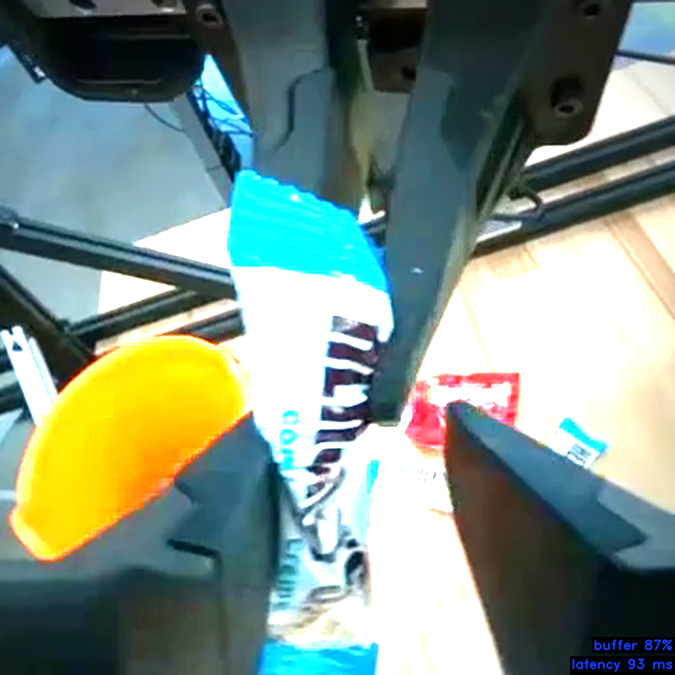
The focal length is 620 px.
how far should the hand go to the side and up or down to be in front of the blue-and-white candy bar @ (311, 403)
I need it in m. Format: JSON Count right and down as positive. {"right_m": -0.012, "down_m": -0.016}
